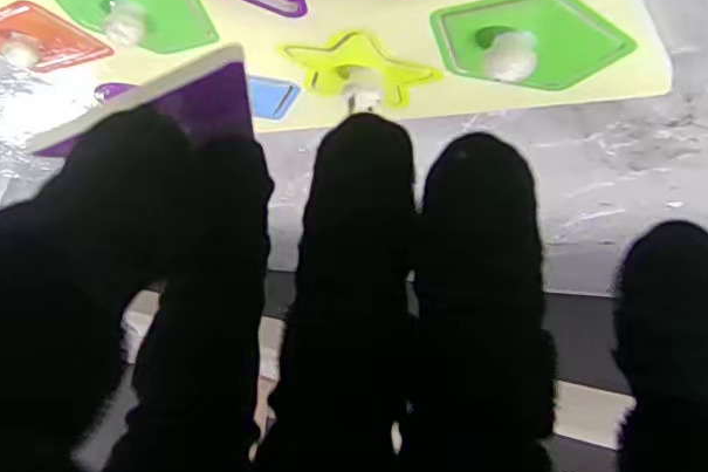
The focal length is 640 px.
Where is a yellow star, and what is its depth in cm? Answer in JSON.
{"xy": [356, 50], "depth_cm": 19.3}
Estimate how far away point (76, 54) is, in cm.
24.0
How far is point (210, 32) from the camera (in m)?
0.201
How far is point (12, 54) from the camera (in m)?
0.241
